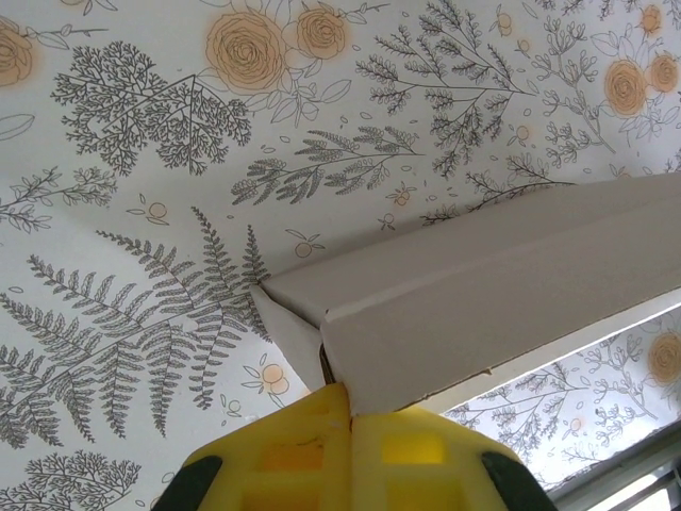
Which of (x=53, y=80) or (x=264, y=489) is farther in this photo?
(x=53, y=80)

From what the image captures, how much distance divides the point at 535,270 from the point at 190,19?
0.631 ft

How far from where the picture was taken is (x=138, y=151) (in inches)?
7.62

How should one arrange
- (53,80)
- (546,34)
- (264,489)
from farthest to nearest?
(546,34), (53,80), (264,489)

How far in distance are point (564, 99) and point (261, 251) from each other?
22.3 centimetres

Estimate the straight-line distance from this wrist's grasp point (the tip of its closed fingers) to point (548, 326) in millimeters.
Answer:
54

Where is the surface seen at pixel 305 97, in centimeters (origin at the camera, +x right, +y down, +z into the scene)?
(-2.0, -8.4, 21.8)

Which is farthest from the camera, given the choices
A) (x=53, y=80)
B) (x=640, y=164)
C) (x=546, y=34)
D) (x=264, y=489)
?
(x=640, y=164)

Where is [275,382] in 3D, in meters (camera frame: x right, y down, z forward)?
(-0.036, 0.067, 0.218)

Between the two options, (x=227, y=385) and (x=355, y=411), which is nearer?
(x=355, y=411)

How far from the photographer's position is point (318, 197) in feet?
0.728

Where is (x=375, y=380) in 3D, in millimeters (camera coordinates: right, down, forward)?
(7, 28, 92)

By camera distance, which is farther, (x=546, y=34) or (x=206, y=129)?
(x=546, y=34)

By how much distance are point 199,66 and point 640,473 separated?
40.1 cm

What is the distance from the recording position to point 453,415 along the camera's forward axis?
0.831 ft

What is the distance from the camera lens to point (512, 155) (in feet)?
0.856

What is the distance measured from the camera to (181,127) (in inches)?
7.84

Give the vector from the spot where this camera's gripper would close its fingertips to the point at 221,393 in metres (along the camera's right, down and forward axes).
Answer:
(-0.064, 0.035, 0.116)

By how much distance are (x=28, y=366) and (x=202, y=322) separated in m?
0.076

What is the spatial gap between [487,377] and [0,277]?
20.1cm

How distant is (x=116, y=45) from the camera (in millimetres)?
189

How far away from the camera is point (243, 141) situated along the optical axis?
0.208 m

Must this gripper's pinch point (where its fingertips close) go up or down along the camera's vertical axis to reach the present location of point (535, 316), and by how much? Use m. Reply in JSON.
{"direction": "up", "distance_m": 0.018}

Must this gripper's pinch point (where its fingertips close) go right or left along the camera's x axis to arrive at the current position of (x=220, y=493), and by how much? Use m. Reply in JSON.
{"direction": "left", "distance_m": 0.018}

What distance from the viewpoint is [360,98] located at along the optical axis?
227 millimetres

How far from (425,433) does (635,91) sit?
13.01 inches

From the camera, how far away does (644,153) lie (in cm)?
29.8
